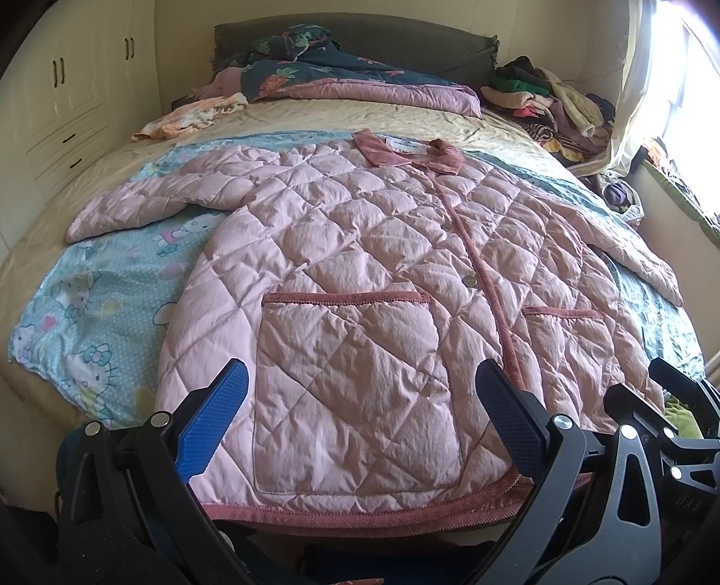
<question>What's the depth to the surface at 382,75? I need it in inches.</question>
<answer>About 43.3 in.</answer>
<question>How far does the surface at 456,245 lie from the point of view of this shot? I need it in inches.</question>
<answer>About 11.8 in.</answer>
<question>Measure the straight-line distance from the surface at 357,369 to the surface at 456,245. I need it in inches.</question>
<answer>About 7.3 in.</answer>
<question>Would you say the surface at 357,369 is behind the surface at 380,262, depth-wise, from the camera's view?</question>
<answer>No.</answer>
<question>Quick one: depth of the surface at 221,323? I need it in inches.</question>
<answer>About 8.3 in.</answer>
<question>Say which is more distant from the camera: the surface at 558,377 or the surface at 384,55.</question>
<answer>The surface at 384,55.</answer>
